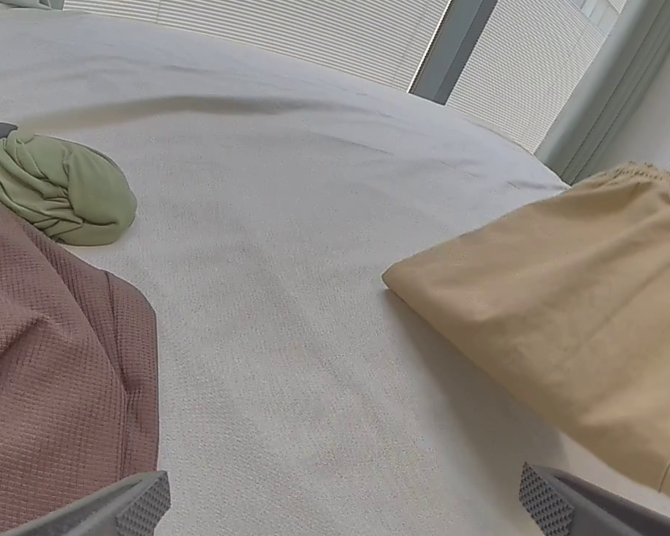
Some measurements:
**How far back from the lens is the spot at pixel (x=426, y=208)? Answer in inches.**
19.7 in.

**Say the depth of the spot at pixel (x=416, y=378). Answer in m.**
0.270 m.

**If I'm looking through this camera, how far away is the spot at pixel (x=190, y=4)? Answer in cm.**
95.5 cm.

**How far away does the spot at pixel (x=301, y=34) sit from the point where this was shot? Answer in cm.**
114.8 cm.

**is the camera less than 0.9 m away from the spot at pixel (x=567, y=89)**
No.

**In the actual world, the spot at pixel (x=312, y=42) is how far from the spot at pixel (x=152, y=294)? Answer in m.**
1.223 m.

